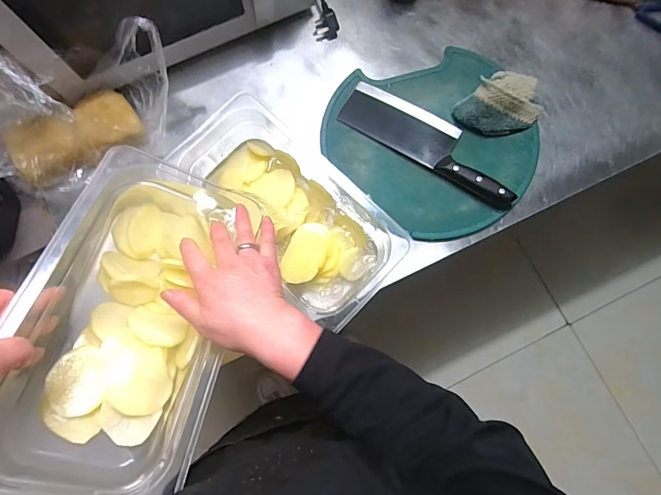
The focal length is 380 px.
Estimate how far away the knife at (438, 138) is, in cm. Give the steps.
Opposite edges: (346, 100), (516, 196)
True size across the line of sight ≈ 30.3 cm
Apparent size = √((516 - 346)² + (196 - 100)²) = 195 px
Distance from the camera = focal length × true size / apparent size = 380 × 30.3 / 195 = 59.0 cm
